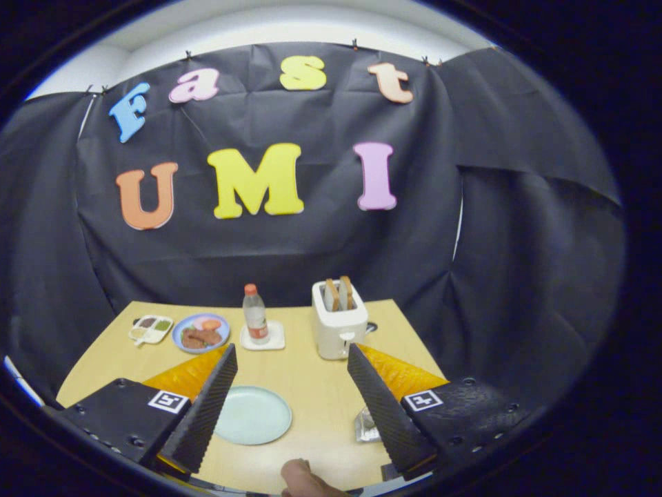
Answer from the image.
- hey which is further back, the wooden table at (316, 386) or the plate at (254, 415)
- The wooden table
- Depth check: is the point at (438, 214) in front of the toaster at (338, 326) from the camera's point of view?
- No
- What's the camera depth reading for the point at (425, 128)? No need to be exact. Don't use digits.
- Seventy-eight centimetres
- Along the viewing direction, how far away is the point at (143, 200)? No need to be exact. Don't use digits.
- Sixty-six centimetres
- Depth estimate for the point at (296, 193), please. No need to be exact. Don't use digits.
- Eighty centimetres
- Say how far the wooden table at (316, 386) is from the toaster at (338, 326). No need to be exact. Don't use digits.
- Twenty centimetres
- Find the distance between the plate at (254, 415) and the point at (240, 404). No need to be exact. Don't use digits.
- Five centimetres
